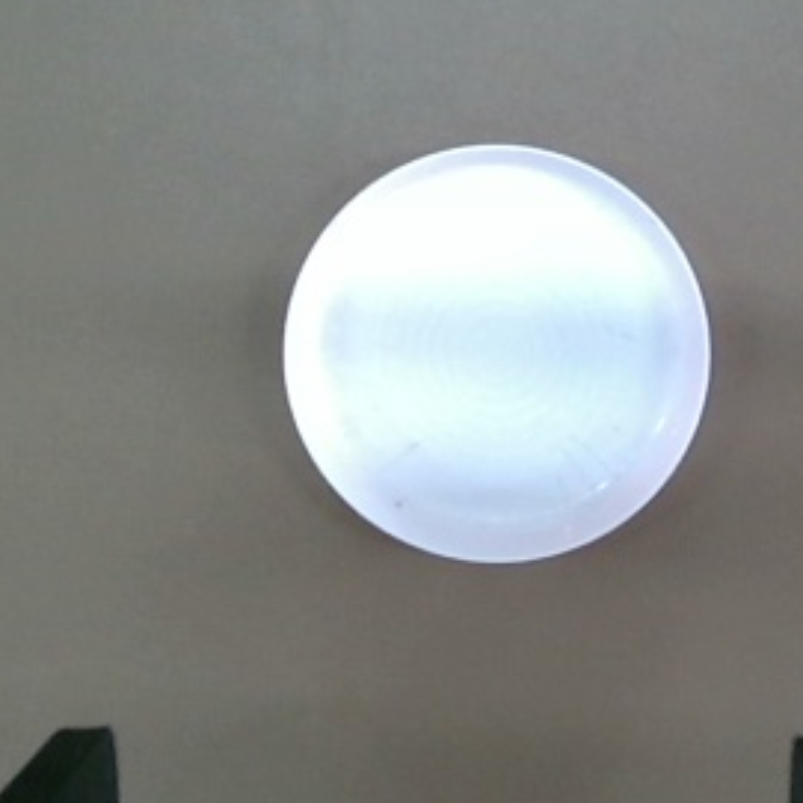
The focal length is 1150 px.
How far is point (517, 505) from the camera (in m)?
0.522
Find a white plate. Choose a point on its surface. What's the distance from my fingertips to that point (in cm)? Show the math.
Where the fingertips would meet: at (465, 765), depth ~ 16.4 cm
White plate: at (496, 336), depth ~ 51.1 cm
Ahead = object depth - fingertip depth = 51.1 - 16.4 = 34.7 cm
Right of the fingertips ~ -0.9 cm
Down from the fingertips ~ -6.5 cm
Straight-line distance = sqrt(ahead**2 + right**2 + down**2) = sqrt(34.7**2 + (-0.9)**2 + (-6.5)**2) = 35.3 cm
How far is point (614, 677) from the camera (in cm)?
54.4
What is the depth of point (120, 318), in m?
0.508
